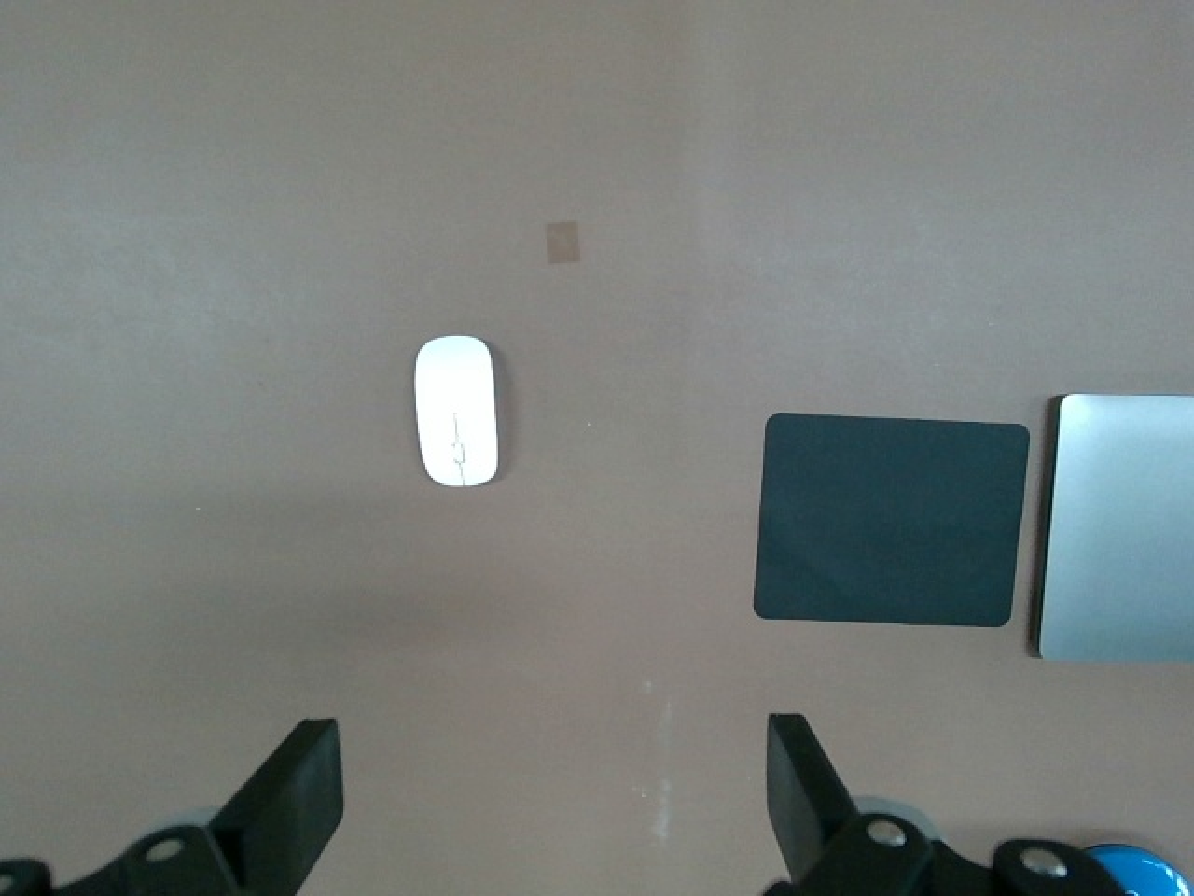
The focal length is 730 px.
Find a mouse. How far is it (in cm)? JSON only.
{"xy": [454, 364], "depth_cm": 54.1}
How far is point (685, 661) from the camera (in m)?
0.576
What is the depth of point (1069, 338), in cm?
54.6
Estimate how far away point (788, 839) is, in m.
0.132
